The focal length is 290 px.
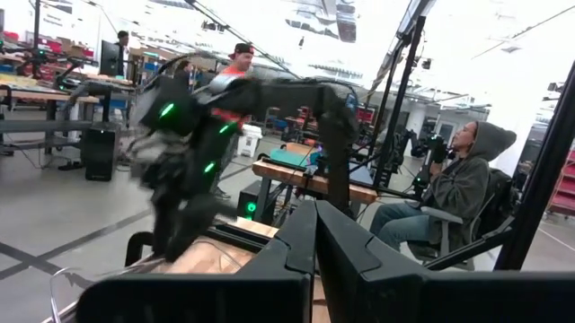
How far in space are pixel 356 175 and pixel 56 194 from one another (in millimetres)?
2779

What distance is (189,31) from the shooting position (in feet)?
17.273

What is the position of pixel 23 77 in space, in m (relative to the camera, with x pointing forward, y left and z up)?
(3.098, 2.858, 0.929)

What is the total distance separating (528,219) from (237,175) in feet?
13.012

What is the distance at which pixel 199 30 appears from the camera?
529.3 centimetres

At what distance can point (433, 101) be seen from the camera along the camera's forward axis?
197.54 inches

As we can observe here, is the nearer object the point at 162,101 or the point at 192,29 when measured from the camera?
the point at 162,101

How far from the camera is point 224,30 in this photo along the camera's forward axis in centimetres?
532.6

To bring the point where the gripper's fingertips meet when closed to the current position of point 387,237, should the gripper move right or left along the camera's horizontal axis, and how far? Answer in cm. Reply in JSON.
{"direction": "right", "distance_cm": 63.5}

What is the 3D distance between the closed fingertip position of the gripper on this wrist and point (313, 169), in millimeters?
1869

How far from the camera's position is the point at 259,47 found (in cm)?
547.4

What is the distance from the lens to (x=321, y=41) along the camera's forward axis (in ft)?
17.127

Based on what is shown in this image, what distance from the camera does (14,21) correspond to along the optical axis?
3.924 metres

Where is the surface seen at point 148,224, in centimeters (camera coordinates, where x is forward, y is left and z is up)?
(259.8, 126.3, -54.8)

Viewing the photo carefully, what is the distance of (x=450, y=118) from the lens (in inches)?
197.37

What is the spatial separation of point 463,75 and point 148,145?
5.568 meters

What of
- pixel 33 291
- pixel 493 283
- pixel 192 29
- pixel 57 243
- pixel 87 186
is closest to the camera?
pixel 493 283

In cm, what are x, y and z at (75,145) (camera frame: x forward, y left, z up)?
(353.8, 262.4, 22.2)

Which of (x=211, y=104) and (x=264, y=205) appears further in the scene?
(x=264, y=205)

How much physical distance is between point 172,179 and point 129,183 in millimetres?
3508

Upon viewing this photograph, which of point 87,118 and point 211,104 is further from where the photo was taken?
point 87,118

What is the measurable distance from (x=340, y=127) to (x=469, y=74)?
17.215 ft

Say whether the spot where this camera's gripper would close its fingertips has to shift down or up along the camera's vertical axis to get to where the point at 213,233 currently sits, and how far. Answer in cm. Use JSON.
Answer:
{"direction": "down", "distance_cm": 17.3}

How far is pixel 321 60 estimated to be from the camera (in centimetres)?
530.2

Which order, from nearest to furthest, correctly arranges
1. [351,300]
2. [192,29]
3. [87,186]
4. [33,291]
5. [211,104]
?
[351,300] < [211,104] < [33,291] < [87,186] < [192,29]

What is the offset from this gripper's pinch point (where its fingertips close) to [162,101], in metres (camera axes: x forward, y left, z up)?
(0.252, 0.169, 0.097)

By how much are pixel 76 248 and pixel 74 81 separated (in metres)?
2.471
